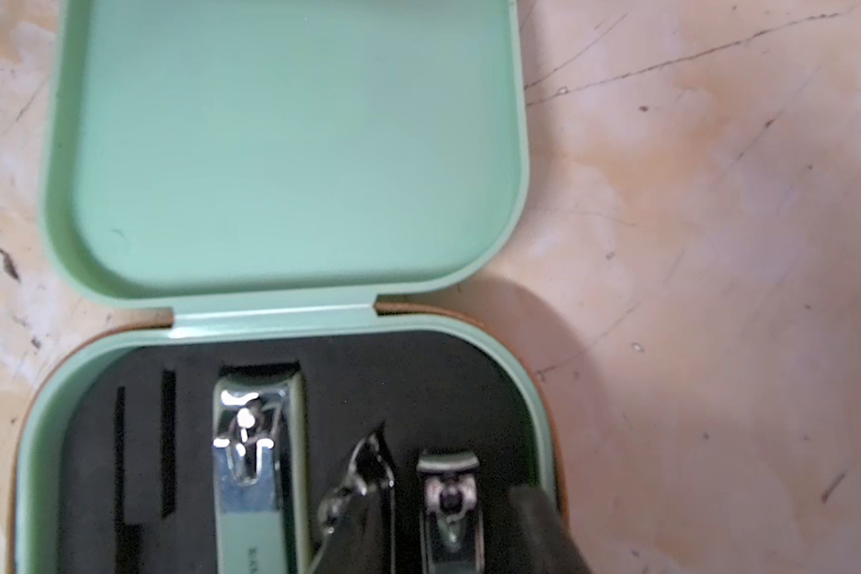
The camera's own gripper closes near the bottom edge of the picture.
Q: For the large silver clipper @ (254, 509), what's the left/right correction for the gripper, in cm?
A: Left 3.8 centimeters
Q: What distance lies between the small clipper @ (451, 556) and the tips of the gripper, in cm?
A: 1.5 centimeters
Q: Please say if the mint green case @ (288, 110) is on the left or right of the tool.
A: Left
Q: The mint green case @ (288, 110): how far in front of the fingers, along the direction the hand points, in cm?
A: 5.8 centimeters
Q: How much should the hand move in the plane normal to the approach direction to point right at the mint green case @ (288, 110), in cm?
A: Left 3.6 centimeters, up 6.0 centimeters
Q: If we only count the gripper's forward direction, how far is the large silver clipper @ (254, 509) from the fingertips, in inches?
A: 0.4 inches
